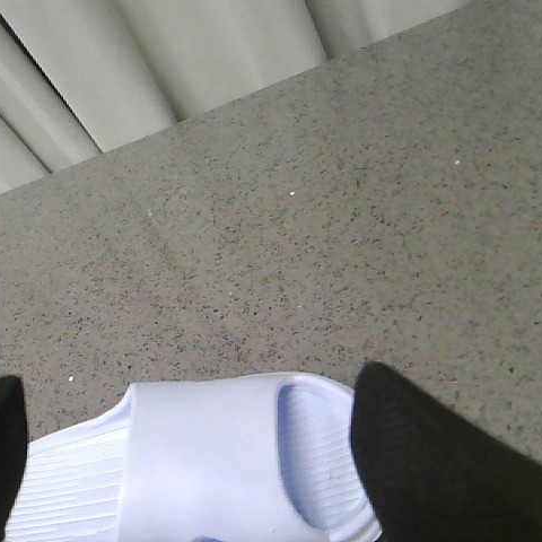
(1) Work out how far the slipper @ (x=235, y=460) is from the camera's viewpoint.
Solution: around 26.1 cm
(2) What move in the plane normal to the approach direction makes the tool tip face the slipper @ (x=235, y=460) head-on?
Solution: 2.2 cm to the right and 10.9 cm down
